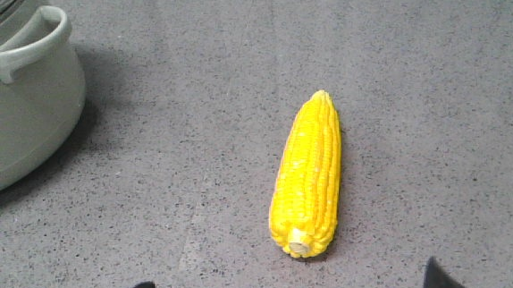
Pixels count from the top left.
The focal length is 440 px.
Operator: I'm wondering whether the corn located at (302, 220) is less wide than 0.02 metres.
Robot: No
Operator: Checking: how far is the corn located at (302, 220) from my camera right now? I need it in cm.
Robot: 30.5 centimetres
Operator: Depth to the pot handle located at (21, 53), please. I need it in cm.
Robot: 31.2 centimetres
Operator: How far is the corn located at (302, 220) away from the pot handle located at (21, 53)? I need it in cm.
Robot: 23.0 centimetres
